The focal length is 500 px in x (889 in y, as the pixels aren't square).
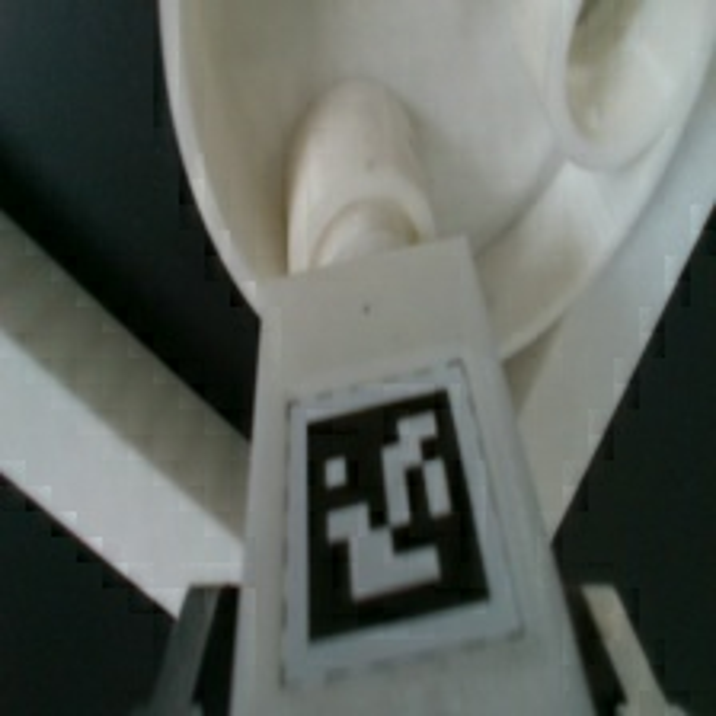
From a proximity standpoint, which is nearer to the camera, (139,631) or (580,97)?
(580,97)

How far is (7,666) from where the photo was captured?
170 millimetres

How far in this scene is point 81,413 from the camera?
0.403 ft

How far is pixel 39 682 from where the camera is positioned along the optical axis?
0.172m

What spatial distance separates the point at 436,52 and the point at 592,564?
0.111 m

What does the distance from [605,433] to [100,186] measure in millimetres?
157

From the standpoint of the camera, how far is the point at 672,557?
6.81 inches

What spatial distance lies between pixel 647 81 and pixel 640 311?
31 millimetres

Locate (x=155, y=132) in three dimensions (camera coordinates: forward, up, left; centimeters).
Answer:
(13.8, 3.4, 5.7)

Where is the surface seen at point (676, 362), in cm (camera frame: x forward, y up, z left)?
(15.9, -0.2, -9.8)

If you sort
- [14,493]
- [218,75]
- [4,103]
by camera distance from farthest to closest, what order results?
[14,493], [4,103], [218,75]

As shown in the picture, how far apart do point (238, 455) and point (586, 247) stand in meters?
0.101

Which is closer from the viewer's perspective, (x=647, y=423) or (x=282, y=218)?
(x=282, y=218)

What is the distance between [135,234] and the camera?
0.143m

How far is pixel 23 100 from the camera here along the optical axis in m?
0.135

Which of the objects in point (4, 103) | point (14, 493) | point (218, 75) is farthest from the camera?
point (14, 493)

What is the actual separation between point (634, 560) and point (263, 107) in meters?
0.147

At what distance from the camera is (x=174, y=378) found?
150 mm

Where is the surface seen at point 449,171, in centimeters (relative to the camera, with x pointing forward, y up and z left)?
(12.6, 2.6, -2.2)

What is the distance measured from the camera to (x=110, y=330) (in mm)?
142

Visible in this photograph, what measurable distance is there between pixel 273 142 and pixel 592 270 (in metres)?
0.078

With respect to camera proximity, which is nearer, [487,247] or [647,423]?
[487,247]

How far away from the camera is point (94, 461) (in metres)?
0.125
